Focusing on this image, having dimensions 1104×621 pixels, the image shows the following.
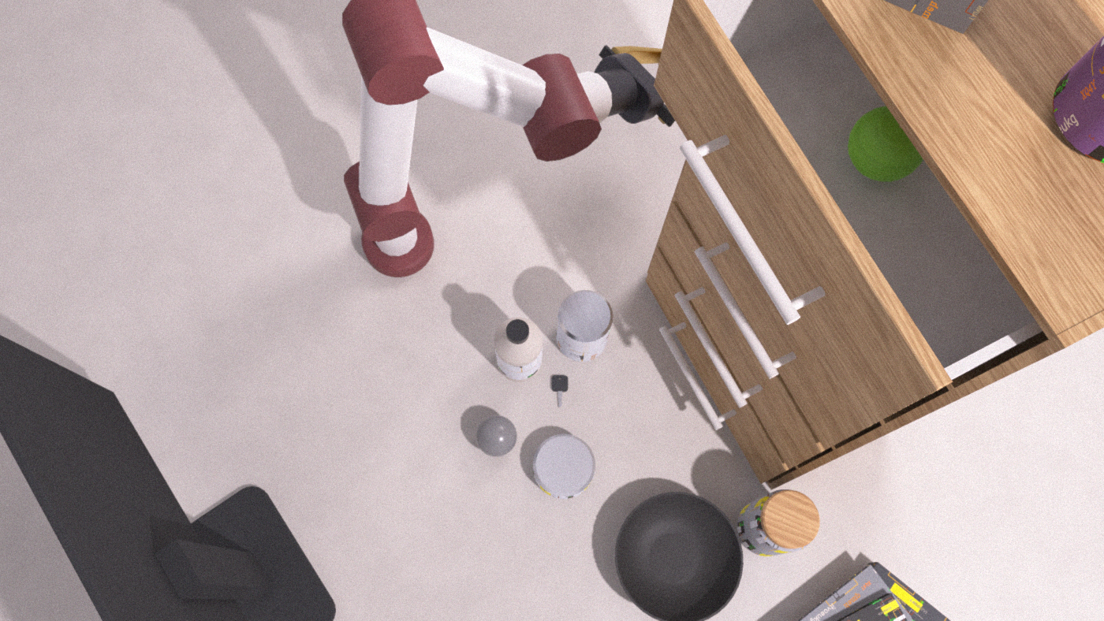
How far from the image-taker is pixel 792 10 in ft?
2.452

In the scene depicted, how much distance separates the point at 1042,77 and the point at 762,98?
7.56 inches

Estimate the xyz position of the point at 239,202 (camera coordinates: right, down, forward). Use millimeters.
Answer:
(-475, -165, 1369)

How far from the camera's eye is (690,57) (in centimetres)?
68.0

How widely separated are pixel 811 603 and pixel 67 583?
0.988 meters

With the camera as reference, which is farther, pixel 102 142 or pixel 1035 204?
pixel 102 142

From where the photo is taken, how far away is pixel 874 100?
30.39 inches

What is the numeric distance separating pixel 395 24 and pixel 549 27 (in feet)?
2.132

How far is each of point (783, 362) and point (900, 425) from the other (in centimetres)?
15.0

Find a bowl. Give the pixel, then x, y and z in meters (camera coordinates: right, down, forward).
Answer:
[679,557], at (0.172, 0.333, 1.215)

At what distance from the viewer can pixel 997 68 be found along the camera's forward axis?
2.035ft

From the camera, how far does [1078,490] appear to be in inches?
49.51

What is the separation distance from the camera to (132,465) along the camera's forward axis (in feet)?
3.475

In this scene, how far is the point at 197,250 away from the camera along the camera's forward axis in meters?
1.343

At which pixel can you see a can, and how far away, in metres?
[583, 325], 1.203 metres

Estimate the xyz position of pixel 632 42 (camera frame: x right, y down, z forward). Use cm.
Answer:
(13.2, -43.8, 147.1)

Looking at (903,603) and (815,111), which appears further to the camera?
(903,603)

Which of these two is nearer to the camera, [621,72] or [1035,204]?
[1035,204]

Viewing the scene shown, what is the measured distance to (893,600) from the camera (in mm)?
1148
